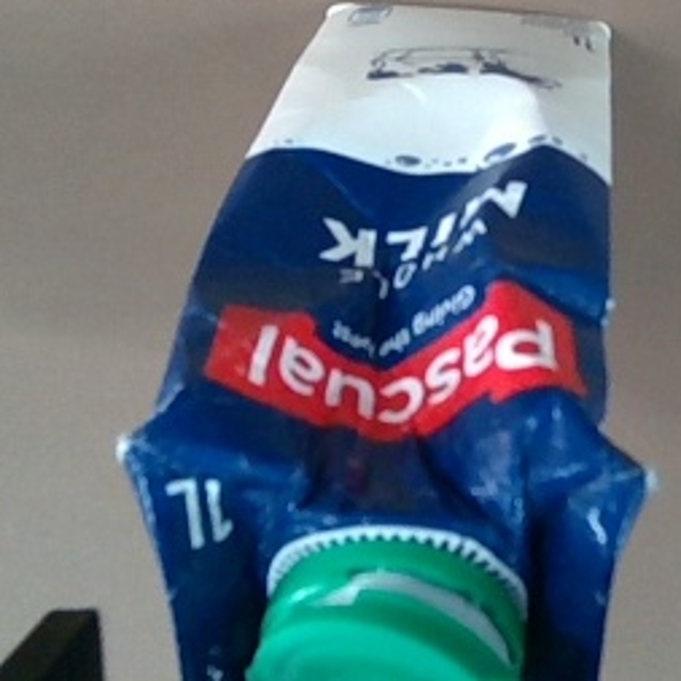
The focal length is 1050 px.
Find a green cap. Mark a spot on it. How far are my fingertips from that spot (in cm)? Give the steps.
Where the fingertips would meet: at (414, 644), depth ≈ 16.4 cm
Green cap: at (388, 658), depth ≈ 11.1 cm
Forward = object depth − fingertip depth = 11.1 − 16.4 = -5.3 cm
Right of the fingertips ≈ 0.1 cm
Down from the fingertips ≈ -1.8 cm
Distance = √(forward² + right² + down²) = √((-5.3)² + 0.1² + (-1.8)²) = 5.6 cm
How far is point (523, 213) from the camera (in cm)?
16.1
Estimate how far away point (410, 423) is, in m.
0.132
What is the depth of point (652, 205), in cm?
29.6
